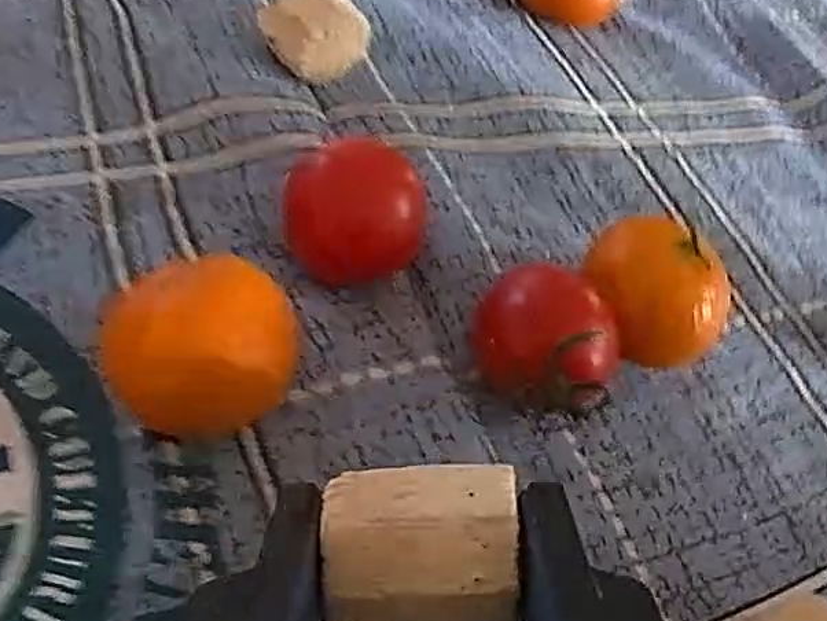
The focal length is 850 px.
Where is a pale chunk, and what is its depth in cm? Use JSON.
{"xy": [320, 36], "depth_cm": 22.4}
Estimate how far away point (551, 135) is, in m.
0.243
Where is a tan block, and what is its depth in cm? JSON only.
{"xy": [419, 544], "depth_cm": 10.7}
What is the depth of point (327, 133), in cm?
21.9
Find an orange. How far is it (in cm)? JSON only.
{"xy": [198, 340], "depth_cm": 13.9}
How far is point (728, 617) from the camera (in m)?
0.155
